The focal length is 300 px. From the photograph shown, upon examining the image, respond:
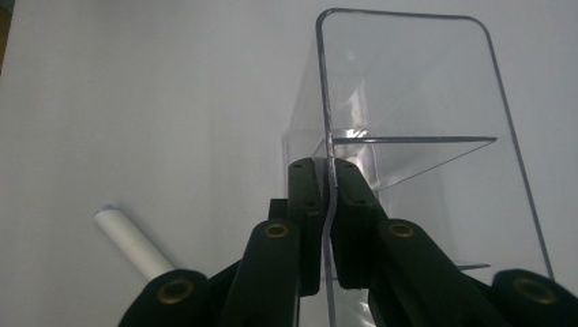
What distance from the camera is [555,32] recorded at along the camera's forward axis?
24.3 centimetres

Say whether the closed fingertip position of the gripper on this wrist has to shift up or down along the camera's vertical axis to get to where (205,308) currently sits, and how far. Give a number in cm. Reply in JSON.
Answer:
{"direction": "down", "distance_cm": 1.9}

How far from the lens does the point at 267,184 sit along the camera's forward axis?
18.6 centimetres

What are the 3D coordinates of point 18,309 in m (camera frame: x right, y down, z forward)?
(-0.141, 0.077, 0.154)

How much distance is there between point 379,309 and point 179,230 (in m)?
0.135

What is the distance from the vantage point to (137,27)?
20.2 cm

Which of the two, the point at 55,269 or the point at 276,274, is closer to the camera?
the point at 276,274

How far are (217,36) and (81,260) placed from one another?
0.164 metres

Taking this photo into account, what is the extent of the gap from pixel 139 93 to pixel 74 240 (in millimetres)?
95

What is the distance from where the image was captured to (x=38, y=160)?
0.571 feet

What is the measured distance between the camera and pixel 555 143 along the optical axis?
217 millimetres

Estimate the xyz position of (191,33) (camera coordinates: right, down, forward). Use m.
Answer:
(-0.068, -0.091, 0.206)

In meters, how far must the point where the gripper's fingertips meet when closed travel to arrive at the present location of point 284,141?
0.086

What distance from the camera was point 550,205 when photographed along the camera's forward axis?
20.5 cm

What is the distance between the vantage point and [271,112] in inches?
7.80

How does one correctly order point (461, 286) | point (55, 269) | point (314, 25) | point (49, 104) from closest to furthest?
point (461, 286), point (55, 269), point (49, 104), point (314, 25)

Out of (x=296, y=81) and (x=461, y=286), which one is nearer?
(x=461, y=286)

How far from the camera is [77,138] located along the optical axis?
179mm

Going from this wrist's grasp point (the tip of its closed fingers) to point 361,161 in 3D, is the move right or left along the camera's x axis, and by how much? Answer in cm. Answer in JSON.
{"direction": "right", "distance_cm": 3.9}

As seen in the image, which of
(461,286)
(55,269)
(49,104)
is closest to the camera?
(461,286)

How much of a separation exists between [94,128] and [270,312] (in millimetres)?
183

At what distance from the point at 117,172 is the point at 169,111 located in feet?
0.160

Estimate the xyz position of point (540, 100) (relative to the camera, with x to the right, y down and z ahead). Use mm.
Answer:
(193, -48, 225)

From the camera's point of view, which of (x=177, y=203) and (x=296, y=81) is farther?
(x=296, y=81)

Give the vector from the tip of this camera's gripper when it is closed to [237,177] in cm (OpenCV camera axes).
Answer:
(-4.0, 0.3, 7.2)

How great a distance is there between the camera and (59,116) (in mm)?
181

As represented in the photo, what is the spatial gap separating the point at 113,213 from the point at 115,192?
17 mm
